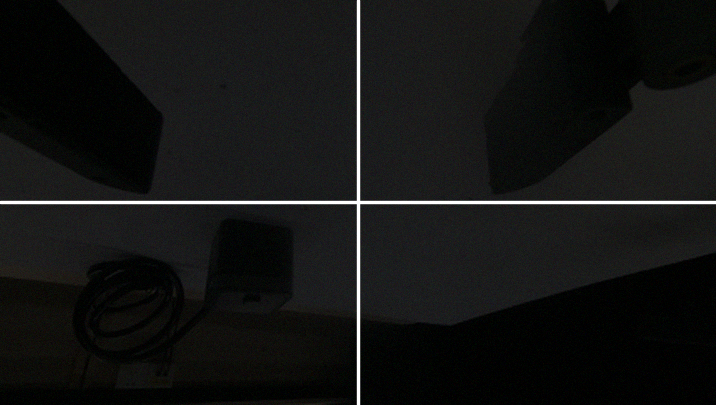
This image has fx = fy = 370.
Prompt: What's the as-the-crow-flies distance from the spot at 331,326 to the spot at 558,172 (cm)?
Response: About 168.9 cm.

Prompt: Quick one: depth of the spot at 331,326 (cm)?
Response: About 180.9 cm.

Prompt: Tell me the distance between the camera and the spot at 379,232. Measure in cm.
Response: About 32.5 cm.

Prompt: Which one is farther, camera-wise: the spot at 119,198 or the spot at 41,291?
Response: The spot at 41,291.

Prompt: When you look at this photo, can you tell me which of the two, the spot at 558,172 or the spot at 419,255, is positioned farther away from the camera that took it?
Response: The spot at 419,255.

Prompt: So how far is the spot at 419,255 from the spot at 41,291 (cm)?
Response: About 137.7 cm.

